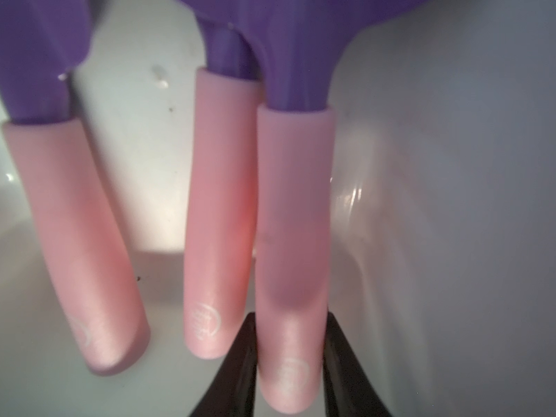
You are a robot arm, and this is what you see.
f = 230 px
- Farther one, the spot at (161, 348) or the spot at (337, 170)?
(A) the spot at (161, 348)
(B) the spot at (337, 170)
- (A) the spot at (161, 348)
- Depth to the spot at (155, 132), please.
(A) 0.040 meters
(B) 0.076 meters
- (B) 0.076 meters
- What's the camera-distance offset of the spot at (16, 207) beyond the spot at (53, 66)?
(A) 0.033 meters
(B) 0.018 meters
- (A) 0.033 meters
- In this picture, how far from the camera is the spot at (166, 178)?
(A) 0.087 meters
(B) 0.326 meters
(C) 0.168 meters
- (A) 0.087 meters
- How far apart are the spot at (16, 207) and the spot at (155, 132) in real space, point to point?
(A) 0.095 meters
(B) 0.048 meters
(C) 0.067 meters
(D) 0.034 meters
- (C) 0.067 meters
